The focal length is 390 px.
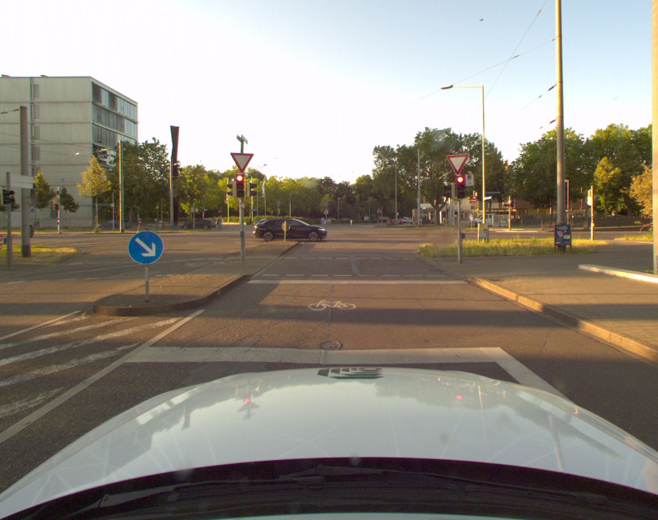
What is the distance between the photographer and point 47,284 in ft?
36.6

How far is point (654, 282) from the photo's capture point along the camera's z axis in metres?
8.39

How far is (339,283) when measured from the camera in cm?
984

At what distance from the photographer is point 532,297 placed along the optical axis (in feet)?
23.7

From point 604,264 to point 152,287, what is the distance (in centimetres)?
1291

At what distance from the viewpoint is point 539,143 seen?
65254mm

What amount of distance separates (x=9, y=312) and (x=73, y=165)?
2945 inches

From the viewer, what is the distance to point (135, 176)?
198 feet

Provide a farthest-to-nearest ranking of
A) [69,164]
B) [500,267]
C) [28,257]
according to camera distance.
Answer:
[69,164] → [28,257] → [500,267]

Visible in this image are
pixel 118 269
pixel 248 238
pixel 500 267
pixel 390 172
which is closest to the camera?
pixel 500 267

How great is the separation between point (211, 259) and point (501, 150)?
5371 cm

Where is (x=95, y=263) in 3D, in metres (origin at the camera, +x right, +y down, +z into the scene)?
(-9.40, 0.06, 16.40)

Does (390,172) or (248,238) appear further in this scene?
(390,172)

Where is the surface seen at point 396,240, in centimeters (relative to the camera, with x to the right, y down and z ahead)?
(465, -135, 2654)

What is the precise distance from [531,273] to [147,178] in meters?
72.2

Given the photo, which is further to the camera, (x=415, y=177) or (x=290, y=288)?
(x=415, y=177)

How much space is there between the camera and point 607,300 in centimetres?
677

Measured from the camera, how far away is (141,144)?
238ft

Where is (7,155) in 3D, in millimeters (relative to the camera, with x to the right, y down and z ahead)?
(-56119, -18225, 69576)

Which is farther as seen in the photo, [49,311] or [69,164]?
[69,164]

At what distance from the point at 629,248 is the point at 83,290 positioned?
68.7 feet

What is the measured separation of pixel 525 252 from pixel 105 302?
15491 mm

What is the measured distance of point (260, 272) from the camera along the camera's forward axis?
39.5 feet
